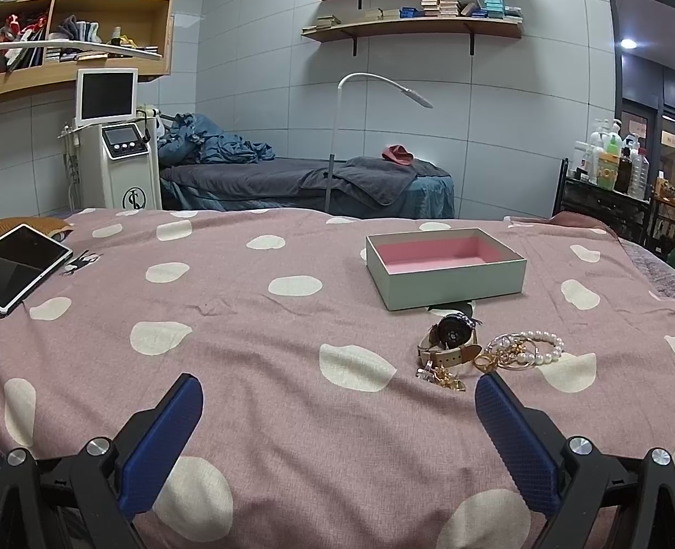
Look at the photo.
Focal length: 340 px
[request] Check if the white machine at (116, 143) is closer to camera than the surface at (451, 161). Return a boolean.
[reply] True
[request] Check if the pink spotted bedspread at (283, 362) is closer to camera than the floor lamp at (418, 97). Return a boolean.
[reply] True
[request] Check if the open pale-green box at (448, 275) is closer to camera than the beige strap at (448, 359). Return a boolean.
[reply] False
